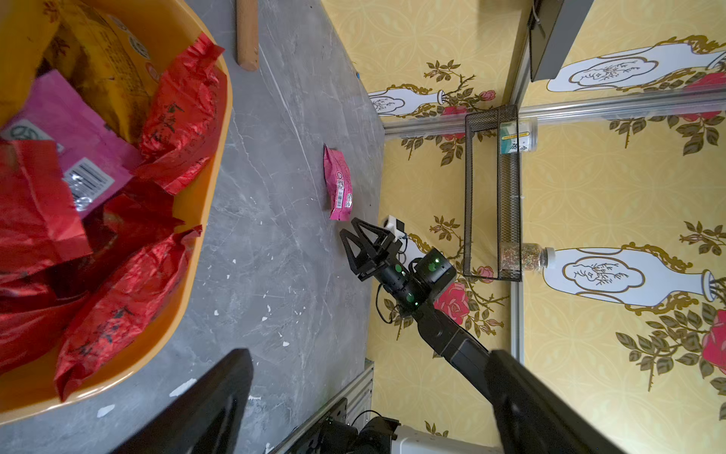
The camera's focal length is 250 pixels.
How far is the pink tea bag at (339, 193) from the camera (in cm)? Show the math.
Physical size ≈ 13.7 cm
Edges: (334, 149), (343, 220)
Size in the image = sqrt((343 - 334)^2 + (220 - 149)^2) = 72 px
Depth = focal length * physical size / size in the image = 250 * 13.7 / 72 = 47.6 cm
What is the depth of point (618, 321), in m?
0.62
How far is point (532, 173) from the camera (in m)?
0.75
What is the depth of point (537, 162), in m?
0.75
